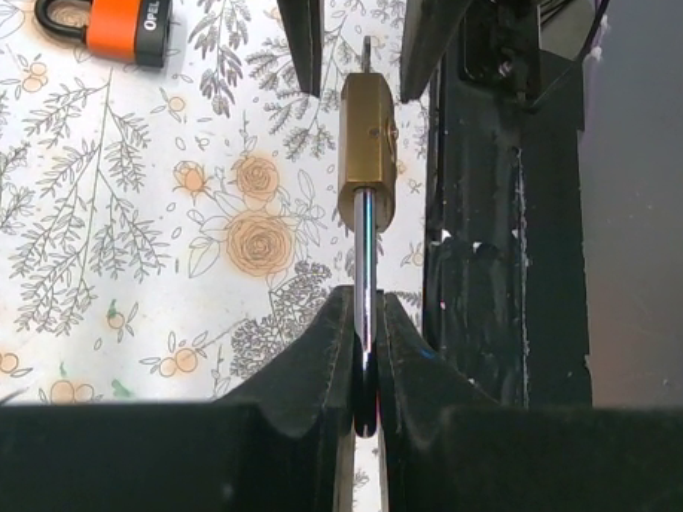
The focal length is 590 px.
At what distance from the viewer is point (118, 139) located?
0.336 m

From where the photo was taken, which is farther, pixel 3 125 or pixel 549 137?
pixel 549 137

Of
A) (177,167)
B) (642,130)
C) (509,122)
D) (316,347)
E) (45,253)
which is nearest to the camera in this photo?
(316,347)

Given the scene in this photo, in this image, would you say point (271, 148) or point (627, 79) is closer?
point (271, 148)

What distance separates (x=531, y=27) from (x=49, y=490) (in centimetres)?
50.1

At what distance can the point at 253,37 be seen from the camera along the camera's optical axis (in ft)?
1.245

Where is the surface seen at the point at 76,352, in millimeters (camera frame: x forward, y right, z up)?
(305, -134, -49)

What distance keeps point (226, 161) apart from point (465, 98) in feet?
0.612

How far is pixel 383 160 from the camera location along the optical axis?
0.119 meters

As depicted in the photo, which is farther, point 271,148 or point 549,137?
point 549,137

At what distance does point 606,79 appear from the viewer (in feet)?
1.583

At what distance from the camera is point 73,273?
0.313m

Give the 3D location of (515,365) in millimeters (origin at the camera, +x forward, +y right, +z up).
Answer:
(386, 116, -73)

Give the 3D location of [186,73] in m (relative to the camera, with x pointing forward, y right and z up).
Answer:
(0.359, -0.095, 0.112)

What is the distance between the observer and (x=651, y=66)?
0.507m

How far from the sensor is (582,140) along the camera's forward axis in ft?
1.495

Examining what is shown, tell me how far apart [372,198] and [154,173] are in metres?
0.248

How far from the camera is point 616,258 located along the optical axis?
438 millimetres

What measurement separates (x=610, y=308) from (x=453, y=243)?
13.6cm

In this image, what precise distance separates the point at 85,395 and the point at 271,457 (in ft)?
0.954

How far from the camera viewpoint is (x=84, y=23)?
346 millimetres

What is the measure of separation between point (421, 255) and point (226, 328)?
133 millimetres

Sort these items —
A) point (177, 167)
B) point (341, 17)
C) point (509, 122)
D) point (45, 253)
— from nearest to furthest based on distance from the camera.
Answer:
point (45, 253) < point (177, 167) < point (341, 17) < point (509, 122)
